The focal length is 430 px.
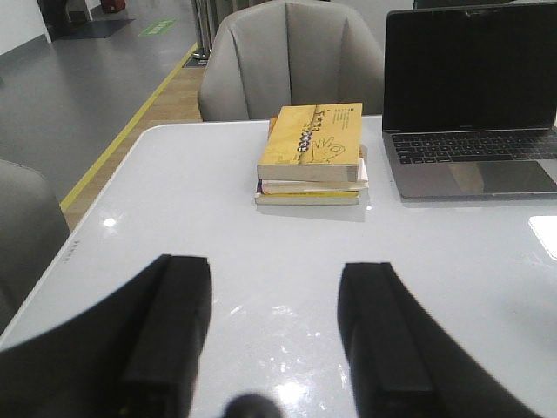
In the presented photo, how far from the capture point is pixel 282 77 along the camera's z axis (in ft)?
3.701

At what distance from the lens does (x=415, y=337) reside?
0.270ft

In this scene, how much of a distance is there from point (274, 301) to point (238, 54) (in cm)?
76.0

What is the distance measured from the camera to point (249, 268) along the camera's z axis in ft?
1.746

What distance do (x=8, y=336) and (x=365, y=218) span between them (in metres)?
0.454

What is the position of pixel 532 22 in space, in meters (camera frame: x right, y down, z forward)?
(0.411, -0.272, 0.699)

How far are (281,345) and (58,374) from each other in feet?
1.305

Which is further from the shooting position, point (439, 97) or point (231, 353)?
point (439, 97)

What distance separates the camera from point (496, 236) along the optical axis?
549 millimetres

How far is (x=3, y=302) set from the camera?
723 millimetres

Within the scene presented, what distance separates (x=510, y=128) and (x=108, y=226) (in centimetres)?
69.4

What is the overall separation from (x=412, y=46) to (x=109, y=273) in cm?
58.9

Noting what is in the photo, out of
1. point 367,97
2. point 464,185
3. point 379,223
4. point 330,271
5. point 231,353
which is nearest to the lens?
point 231,353

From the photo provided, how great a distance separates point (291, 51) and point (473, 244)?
748 millimetres

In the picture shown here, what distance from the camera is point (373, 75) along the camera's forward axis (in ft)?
3.412

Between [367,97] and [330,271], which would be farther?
[367,97]

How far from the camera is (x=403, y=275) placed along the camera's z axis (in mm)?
506

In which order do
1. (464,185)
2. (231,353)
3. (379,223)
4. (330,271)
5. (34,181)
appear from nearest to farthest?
(231,353), (330,271), (379,223), (464,185), (34,181)

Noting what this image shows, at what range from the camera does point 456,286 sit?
48.6 centimetres

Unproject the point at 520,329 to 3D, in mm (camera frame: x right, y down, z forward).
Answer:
(244, 141, 434)

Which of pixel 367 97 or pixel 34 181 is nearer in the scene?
pixel 34 181

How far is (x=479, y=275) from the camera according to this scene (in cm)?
49.7

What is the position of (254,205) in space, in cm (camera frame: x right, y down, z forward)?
(-3.7, 2.3, 64.4)
